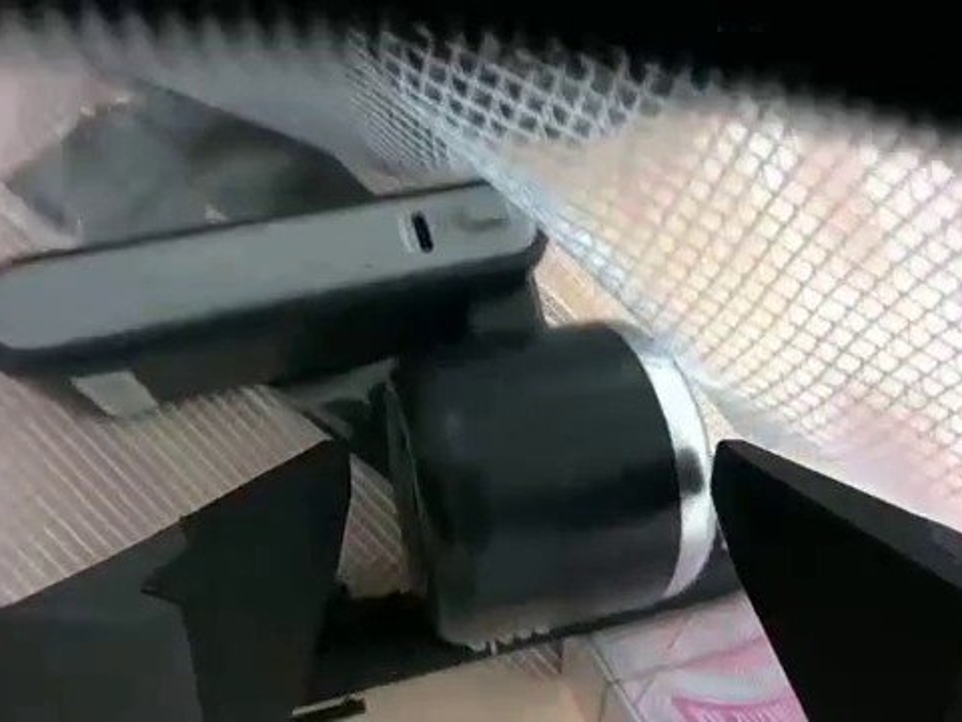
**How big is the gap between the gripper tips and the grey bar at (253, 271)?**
5.9 cm

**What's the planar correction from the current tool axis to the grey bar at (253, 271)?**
4.9 cm left, then 3.2 cm up

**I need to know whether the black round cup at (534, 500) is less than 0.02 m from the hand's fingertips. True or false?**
true

